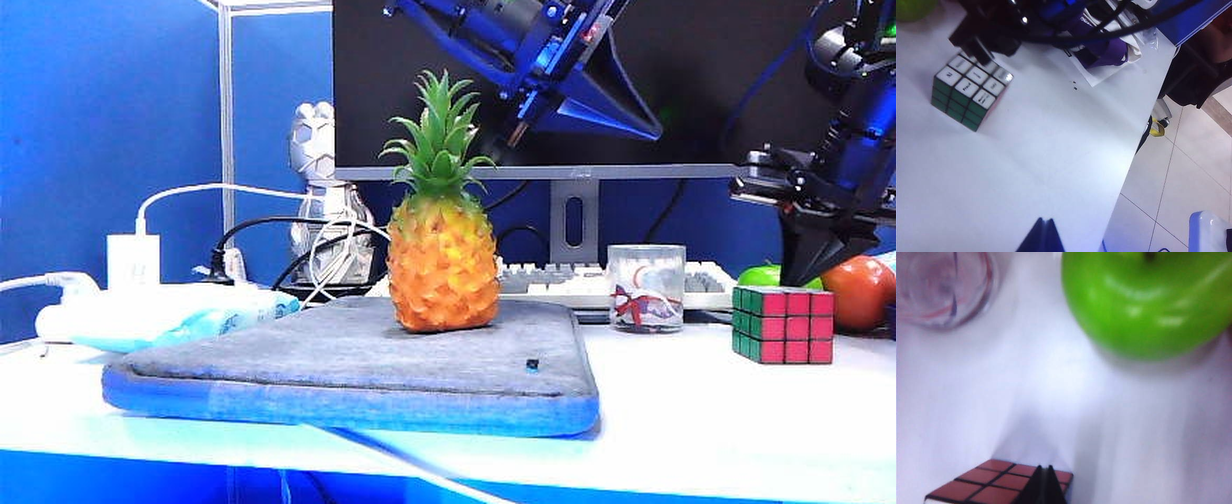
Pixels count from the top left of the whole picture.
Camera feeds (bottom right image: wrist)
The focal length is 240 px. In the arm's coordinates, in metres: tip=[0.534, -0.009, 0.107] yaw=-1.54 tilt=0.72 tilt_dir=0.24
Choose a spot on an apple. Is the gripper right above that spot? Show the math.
Apple: at (1148, 301)
Where the gripper would land: (1070, 449)
Error right in the image ≈ 0.040 m
Error up in the image ≈ 0.063 m
Image right, in the arm's axes = (cos(yaw), sin(yaw)) = (cos(-1.54), sin(-1.54)) = (0.031, -1.000)
Image up, in the arm's axes = (-sin(yaw), cos(yaw)) = (1.000, 0.031)
Move = error right × image right + error up × image up = 0.040 × (0.031, -1.000) + 0.063 × (1.000, 0.031) = (0.064, -0.038) m
Target = tip + move = (0.534, -0.009) + (0.064, -0.038) = (0.598, -0.047) m
Distance to move = √(0.064² + (-0.038)²) = 0.074 m
Lined up (within 0.02 m)? 0.074 ≥ 0.02, so no
